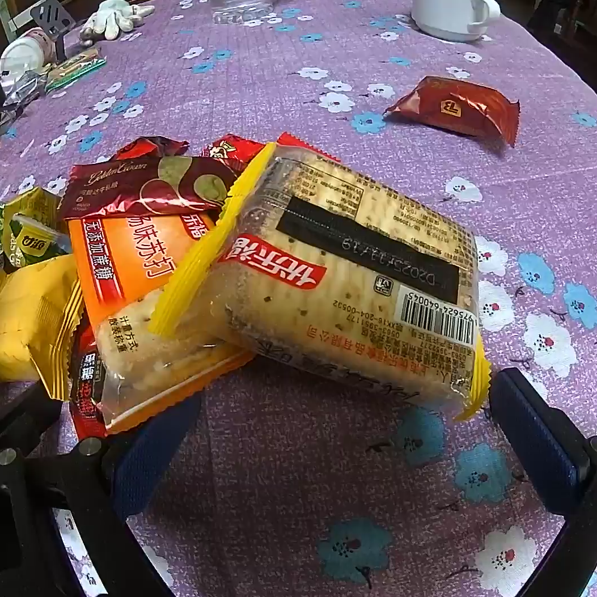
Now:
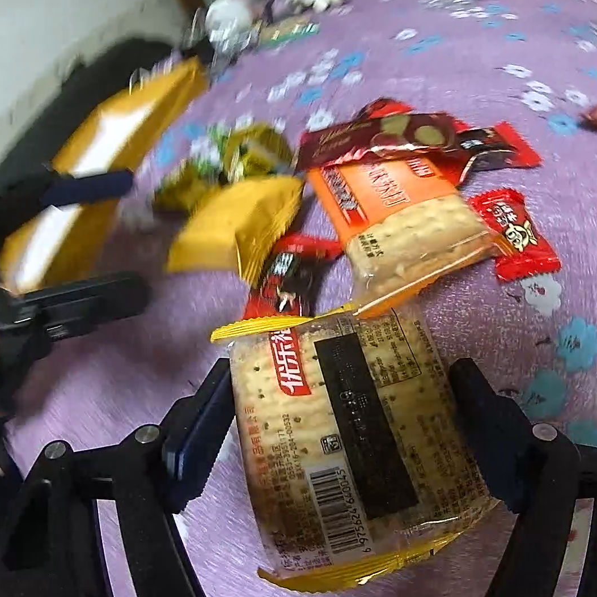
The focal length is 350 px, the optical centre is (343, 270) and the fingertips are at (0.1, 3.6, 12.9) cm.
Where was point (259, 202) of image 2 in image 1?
[43, 297]
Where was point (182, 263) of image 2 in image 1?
out of view
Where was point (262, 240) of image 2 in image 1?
[60, 341]
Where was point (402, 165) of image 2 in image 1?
[176, 223]
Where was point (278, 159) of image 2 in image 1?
[56, 231]
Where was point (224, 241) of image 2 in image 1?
[20, 353]
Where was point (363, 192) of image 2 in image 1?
[123, 255]
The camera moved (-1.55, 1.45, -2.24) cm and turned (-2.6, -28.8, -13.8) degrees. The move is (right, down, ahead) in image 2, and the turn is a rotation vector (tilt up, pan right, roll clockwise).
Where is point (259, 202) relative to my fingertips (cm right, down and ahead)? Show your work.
Same point in image 1: (43, 297)
Lens distortion: too large to triangulate
Depth by eye ~ 16.4 cm
Right of the camera ~ -4.1 cm
Down from the camera ~ -3.3 cm
From the fingertips = (right, down, depth) - fingertips = (-4.1, -3.3, 16.4) - (0.1, 3.6, 12.9) = (-4.2, -6.9, 3.5) cm
Would closing now pinch that exact spot? no
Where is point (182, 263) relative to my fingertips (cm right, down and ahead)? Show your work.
Same point in image 1: out of view, so can't triangulate
Depth by eye ~ 18.8 cm
Right of the camera ~ -9.3 cm
Down from the camera ~ -0.4 cm
From the fingertips = (right, down, depth) - fingertips = (-9.3, -0.4, 18.8) - (0.1, 3.6, 12.9) = (-9.4, -4.0, 5.9) cm
Would closing now pinch that exact spot? no
